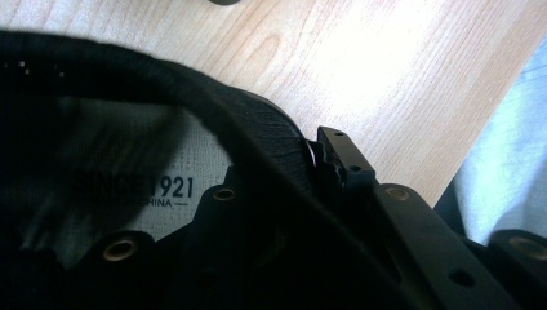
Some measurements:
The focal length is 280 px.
the spot at (369, 202) depth from viewpoint: 8.0 centimetres
far object the spot at (133, 103) vs the spot at (382, 252): the spot at (133, 103)
the spot at (84, 101) camera depth: 10.8 centimetres
